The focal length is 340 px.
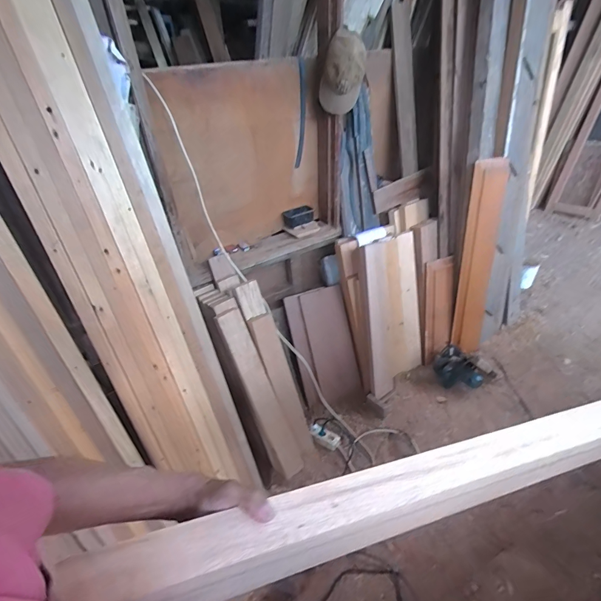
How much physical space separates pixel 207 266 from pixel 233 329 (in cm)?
32.6

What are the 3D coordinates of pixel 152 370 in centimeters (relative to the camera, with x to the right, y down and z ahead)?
(-43.7, 20.4, 101.1)

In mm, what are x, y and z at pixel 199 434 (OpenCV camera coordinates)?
(-324, 429, 1102)

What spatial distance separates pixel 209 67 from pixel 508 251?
65.50 inches

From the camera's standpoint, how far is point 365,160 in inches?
64.32

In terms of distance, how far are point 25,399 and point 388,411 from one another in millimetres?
1408

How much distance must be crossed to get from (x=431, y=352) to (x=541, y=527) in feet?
2.717

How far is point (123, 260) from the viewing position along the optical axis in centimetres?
92.4

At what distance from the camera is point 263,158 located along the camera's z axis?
147.7 centimetres

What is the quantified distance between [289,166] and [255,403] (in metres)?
1.027

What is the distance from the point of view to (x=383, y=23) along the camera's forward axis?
4.955ft

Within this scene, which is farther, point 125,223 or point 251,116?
point 251,116

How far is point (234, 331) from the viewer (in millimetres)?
1272

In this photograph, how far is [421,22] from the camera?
1613mm

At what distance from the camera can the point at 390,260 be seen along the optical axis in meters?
1.679

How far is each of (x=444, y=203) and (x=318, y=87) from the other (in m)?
0.809

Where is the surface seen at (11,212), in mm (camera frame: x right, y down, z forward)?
(-723, -221, 860)

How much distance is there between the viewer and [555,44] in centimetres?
152.2

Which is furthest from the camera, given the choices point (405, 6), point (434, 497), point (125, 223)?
point (405, 6)

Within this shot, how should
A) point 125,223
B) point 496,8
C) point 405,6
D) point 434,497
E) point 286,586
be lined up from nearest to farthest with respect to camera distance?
point 434,497 < point 125,223 < point 286,586 < point 496,8 < point 405,6

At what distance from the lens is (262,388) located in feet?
4.295

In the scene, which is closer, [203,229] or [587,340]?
[203,229]
